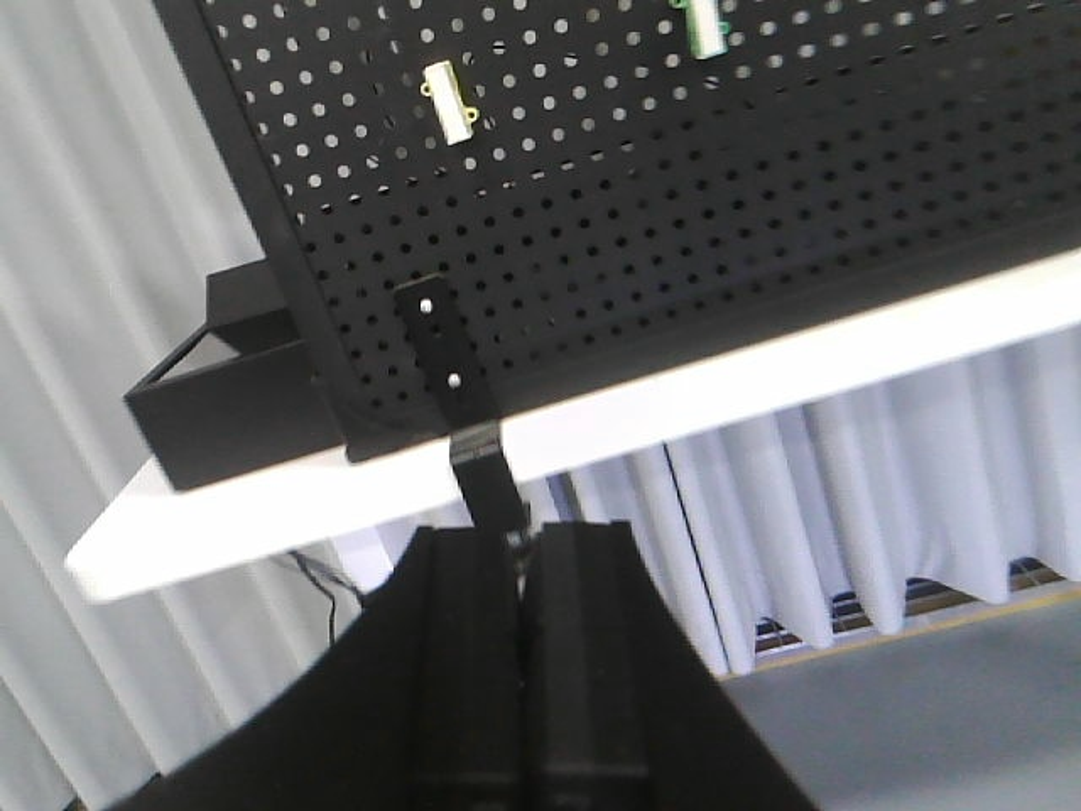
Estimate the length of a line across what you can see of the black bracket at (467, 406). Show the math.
Physical span ≈ 3.1 cm
Endpoints: (443, 415), (494, 397)
Span in pixels = √((494 - 443)² + (415 - 397)²) = 54 px
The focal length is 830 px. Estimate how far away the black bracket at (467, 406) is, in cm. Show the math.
Depth = focal length · physical span / span in pixels = 830 · 3.1 / 54 = 47.6 cm
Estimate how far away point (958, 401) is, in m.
1.18
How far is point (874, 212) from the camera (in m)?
0.43
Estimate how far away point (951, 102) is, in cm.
41.7
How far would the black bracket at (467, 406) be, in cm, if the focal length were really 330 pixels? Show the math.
Depth = focal length · physical span / span in pixels = 330 · 3.1 / 54 = 18.9 cm
